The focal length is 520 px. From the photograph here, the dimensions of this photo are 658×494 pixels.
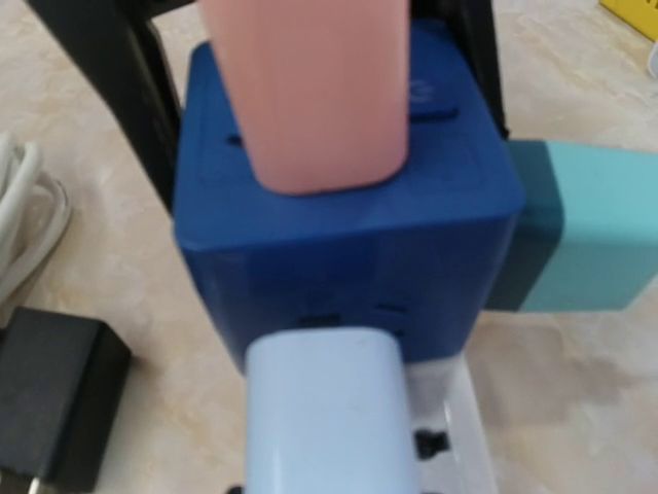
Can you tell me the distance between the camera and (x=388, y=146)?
0.078 meters

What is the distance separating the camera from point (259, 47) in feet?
0.202

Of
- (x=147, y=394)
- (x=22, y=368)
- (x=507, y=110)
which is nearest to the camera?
(x=22, y=368)

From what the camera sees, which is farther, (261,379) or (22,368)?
(22,368)

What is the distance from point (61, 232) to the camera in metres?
0.197

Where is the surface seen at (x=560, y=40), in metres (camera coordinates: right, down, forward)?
(0.130, -0.113, 0.262)

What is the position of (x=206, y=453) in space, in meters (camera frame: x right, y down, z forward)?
(-0.035, 0.062, 0.149)

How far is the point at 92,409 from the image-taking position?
142 millimetres

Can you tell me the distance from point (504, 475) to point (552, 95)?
0.584 feet

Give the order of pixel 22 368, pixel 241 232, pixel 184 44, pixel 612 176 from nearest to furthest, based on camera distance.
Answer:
1. pixel 241 232
2. pixel 612 176
3. pixel 22 368
4. pixel 184 44

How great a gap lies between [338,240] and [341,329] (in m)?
0.015

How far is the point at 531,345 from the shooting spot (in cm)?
16.5

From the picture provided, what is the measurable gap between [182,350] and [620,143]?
20.4 centimetres

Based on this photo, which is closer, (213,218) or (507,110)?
(213,218)

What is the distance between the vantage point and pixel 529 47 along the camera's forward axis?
0.258 m

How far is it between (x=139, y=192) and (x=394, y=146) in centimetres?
15.6

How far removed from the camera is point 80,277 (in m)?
0.186

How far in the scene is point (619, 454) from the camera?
5.63 inches

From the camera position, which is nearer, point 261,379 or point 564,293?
point 261,379

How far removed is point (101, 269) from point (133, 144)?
10.1cm

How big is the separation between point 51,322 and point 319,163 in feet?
0.370

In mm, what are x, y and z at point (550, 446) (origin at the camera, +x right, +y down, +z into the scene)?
(69, 60, 146)

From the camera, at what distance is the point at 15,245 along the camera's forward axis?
0.638ft
